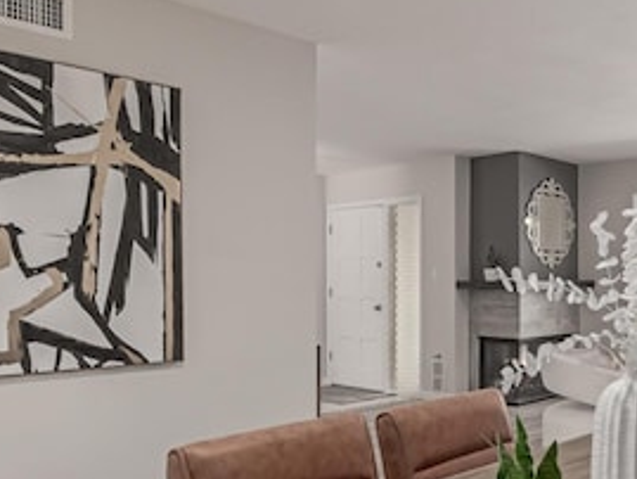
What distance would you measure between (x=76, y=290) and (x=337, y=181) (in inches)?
217

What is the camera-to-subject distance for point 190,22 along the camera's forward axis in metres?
3.49

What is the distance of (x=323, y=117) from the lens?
5586mm

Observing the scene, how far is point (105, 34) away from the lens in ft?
10.7

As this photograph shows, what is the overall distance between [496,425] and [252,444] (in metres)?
0.70

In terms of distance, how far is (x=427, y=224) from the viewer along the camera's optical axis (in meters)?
7.28

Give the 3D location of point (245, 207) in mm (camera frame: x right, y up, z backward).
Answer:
(-312, 146, -3634)

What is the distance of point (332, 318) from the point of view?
27.7 feet

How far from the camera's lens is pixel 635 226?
1262mm

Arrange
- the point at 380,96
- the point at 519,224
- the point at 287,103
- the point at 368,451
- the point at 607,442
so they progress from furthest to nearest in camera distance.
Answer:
the point at 519,224 → the point at 380,96 → the point at 287,103 → the point at 368,451 → the point at 607,442

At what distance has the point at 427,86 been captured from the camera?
178 inches

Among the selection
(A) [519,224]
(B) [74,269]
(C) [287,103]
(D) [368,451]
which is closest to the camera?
(D) [368,451]

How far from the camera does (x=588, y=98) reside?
180 inches

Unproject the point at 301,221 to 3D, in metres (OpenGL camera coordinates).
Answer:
(-0.06, 0.09, -3.79)

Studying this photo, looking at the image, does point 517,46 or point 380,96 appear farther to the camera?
point 380,96

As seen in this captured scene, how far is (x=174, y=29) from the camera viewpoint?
3.45m

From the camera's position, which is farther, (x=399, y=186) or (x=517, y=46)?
(x=399, y=186)

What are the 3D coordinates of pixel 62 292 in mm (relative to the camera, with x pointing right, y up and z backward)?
(-931, -208, -3117)

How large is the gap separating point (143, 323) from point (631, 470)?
7.93 feet

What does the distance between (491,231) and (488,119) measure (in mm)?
1718

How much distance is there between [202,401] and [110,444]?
1.35 ft

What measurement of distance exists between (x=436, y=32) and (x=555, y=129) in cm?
240

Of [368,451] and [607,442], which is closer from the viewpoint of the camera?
[607,442]
